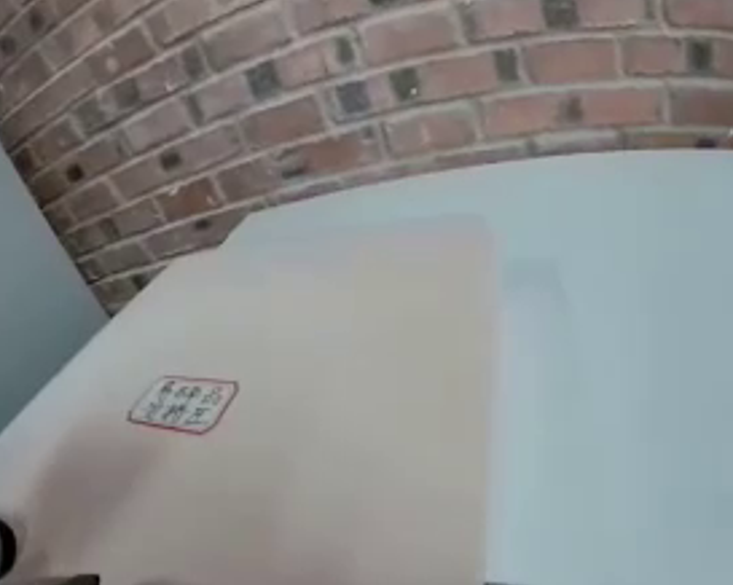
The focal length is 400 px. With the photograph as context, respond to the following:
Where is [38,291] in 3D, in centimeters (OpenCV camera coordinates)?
(-50.4, -2.7, 51.0)

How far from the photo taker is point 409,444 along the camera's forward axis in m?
0.098

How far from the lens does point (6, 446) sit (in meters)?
0.110

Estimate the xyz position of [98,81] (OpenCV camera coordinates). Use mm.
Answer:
(-365, -328, 495)

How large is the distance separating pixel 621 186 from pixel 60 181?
2.608 feet

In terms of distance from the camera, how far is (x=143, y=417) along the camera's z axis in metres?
0.112

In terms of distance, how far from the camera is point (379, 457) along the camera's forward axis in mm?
96

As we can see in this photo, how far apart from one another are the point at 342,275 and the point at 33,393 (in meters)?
0.585

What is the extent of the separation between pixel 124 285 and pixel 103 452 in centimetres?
70.3

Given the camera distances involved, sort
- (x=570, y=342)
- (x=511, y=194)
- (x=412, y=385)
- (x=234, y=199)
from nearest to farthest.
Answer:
1. (x=412, y=385)
2. (x=570, y=342)
3. (x=511, y=194)
4. (x=234, y=199)

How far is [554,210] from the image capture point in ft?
1.268

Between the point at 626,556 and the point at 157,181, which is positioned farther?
the point at 157,181

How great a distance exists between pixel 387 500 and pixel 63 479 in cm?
10.4

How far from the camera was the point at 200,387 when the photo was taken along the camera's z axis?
0.392 ft

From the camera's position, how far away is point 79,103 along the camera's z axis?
0.511 metres

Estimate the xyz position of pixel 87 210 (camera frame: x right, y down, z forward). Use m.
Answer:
(-0.474, -0.166, 0.611)

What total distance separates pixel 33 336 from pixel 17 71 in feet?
1.418

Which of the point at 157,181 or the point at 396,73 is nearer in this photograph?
the point at 396,73

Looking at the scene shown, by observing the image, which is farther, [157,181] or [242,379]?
[157,181]

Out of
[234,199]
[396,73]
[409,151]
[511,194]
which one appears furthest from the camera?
[234,199]

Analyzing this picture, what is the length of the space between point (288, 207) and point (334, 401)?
1.617 feet

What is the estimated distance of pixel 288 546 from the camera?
7.9 cm

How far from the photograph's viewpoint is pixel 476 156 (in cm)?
53.0
